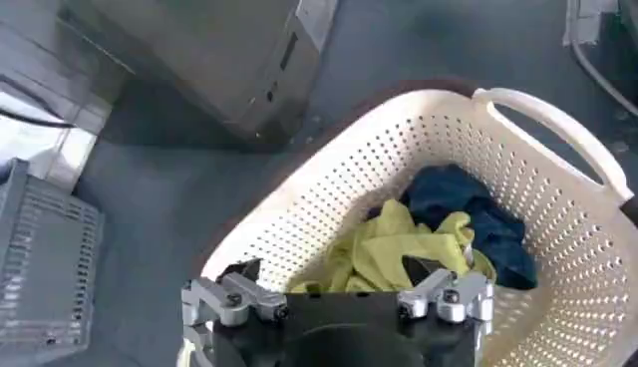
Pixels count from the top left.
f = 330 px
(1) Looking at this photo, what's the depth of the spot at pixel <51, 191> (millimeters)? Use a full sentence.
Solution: The depth of the spot at pixel <51, 191> is 653 mm.
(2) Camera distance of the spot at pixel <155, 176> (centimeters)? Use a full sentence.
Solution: Seen from the camera, the spot at pixel <155, 176> lies at a depth of 76.8 cm.
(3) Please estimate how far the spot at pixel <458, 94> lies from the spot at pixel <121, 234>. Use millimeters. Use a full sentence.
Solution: Measured in 3D, the distance from the spot at pixel <458, 94> to the spot at pixel <121, 234> is 752 mm.
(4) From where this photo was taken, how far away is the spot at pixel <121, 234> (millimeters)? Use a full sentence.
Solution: The spot at pixel <121, 234> lies at roughly 747 mm from the camera.
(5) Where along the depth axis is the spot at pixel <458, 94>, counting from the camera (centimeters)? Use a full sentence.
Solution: The camera sees the spot at pixel <458, 94> at a depth of 33.3 cm.
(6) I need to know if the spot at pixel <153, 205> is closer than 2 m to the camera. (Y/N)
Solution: Y
